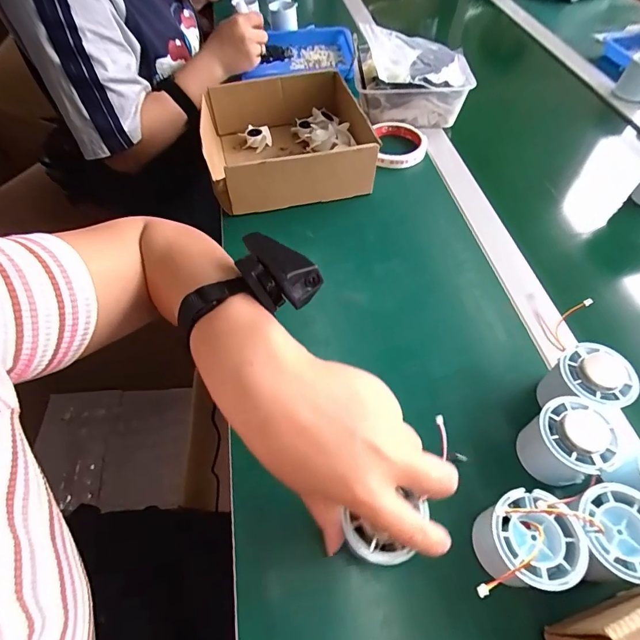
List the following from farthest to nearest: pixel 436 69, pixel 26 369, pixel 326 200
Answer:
1. pixel 436 69
2. pixel 326 200
3. pixel 26 369

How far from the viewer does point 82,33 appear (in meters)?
0.496

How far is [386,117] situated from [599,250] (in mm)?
800

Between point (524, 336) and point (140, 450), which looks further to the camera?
point (140, 450)

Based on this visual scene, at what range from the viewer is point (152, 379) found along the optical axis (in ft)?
3.708

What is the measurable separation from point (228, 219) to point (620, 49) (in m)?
0.834

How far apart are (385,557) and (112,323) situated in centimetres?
28.0

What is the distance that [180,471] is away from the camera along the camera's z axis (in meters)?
1.020

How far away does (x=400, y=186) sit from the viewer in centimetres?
52.5

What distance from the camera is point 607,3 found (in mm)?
949

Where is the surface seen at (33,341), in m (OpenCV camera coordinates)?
(-0.185, 0.014, 0.255)

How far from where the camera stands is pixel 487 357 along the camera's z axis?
1.261ft

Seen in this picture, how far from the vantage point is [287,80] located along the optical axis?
1.754 feet

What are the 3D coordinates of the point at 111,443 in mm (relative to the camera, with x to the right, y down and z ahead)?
(-544, 323, 1032)

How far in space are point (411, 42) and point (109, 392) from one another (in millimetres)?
1092

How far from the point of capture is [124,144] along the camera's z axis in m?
0.565

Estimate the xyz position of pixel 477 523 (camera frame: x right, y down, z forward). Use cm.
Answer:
(11.8, 15.2, 29.5)

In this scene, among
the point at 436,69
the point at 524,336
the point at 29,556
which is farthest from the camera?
the point at 436,69

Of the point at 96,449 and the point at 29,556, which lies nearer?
the point at 29,556

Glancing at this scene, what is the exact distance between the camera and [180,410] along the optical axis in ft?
3.582

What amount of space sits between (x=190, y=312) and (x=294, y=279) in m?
0.075

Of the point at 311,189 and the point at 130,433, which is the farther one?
the point at 130,433

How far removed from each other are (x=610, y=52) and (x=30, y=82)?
136.3cm
